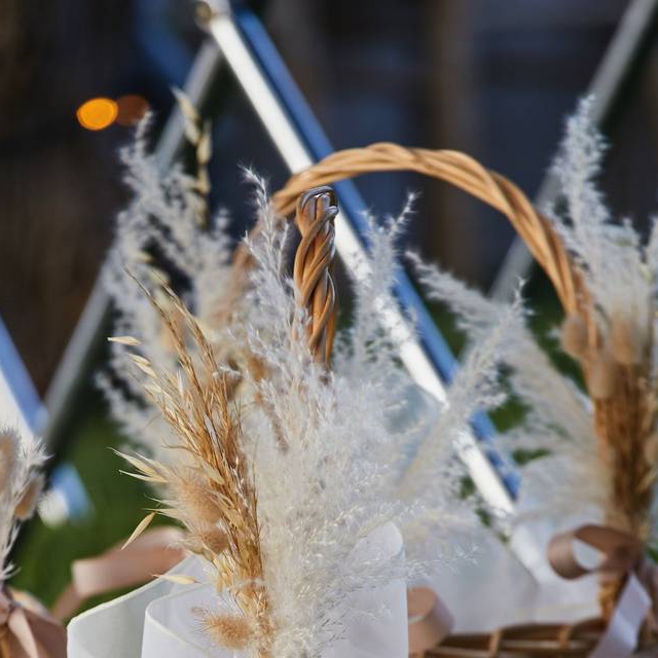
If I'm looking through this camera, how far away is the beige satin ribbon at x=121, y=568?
About 43.2 inches from the camera.

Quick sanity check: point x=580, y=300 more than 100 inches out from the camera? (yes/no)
no

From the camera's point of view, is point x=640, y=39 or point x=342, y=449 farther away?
Point x=640, y=39 is farther.

